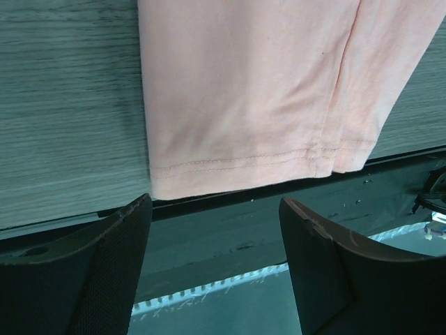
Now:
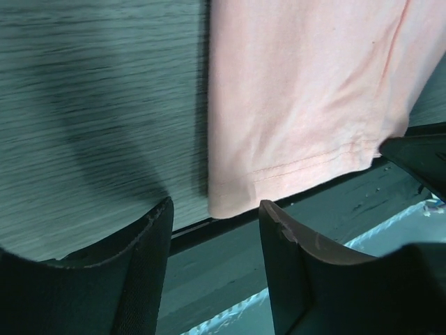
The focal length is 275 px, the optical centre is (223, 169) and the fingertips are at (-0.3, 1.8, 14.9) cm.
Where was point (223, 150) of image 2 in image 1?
[159, 139]
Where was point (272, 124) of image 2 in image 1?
[208, 121]
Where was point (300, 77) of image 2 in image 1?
[233, 81]
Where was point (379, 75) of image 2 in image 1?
[332, 86]
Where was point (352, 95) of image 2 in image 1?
[303, 102]
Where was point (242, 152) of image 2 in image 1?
[179, 143]
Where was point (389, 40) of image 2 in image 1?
[339, 52]
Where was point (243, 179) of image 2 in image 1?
[181, 168]
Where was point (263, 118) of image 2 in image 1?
[199, 114]
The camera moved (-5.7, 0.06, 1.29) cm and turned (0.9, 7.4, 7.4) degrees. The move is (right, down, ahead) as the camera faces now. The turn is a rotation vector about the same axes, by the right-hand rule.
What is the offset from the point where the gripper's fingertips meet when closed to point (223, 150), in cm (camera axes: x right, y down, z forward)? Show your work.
In image 1: (159, 139)
Lens distortion: small
With the camera's turn undone = (159, 139) rotated by (-0.9, -7.4, -7.4) degrees = (117, 153)
Disparity in x = 117 - 223 = -106 px
Pixels from centre = 117 - 223 = -106 px
Depth = (focal length × move right - pixels from centre × move ahead) / disparity = (275 × (-5.7) - (-106) × 1.29) / (-106) = (-1567.5 - (-136.74)) / (-106) = -1430.76 / (-106) = 13.5 cm
Right of the camera = (x - centre x) × depth / focal length = (223 - 223) × 13.5 / 275 = 0.0 cm
Down from the camera = (y - centre y) × depth / focal length = (150 - 169) × 13.5 / 275 = -0.9 cm
Offset = (right, down, depth) - fingertips = (0.0, -0.9, 13.5) - (-0.3, 1.8, 14.9) = (0.3, -2.7, -1.4) cm
Between the fingers? no
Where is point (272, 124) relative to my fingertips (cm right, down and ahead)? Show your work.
In image 1: (208, 121)
Lens distortion: small
With the camera's turn undone = (208, 121) rotated by (-0.9, -7.4, -7.4) degrees = (166, 129)
Disparity in x = 166 - 272 = -106 px
Pixels from centre = 166 - 223 = -57 px
Depth = (focal length × move right - pixels from centre × move ahead) / disparity = (275 × (-5.7) - (-57) × 1.29) / (-106) = (-1567.5 - (-73.53)) / (-106) = -1493.97 / (-106) = 14.1 cm
Right of the camera = (x - centre x) × depth / focal length = (272 - 223) × 14.1 / 275 = 2.5 cm
Down from the camera = (y - centre y) × depth / focal length = (124 - 169) × 14.1 / 275 = -2.3 cm
Offset = (right, down, depth) - fingertips = (2.5, -2.3, 14.1) - (-0.3, 1.8, 14.9) = (2.8, -4.1, -0.8) cm
Between the fingers? no
